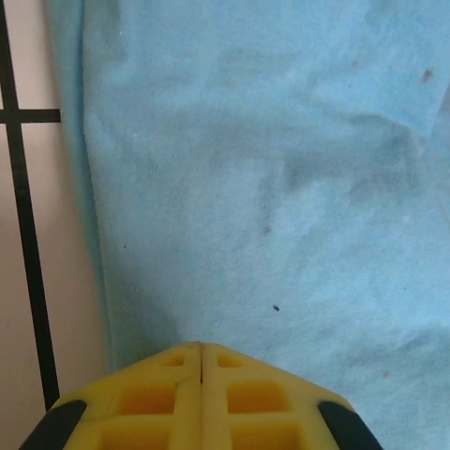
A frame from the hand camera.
Is the target, the blue cloth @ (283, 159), left or right of where the fingers are? Answer in a sentence. From the hand's current position, the blue cloth is to the right.
How far does the camera sit from the blue cloth? Answer in a sentence. The blue cloth lies at roughly 120 mm from the camera.
To aim the TCP right at the blue cloth, is that up or down in the image? Answer in a sentence. In this camera frame, the fingers aim at the blue cloth once they move up.
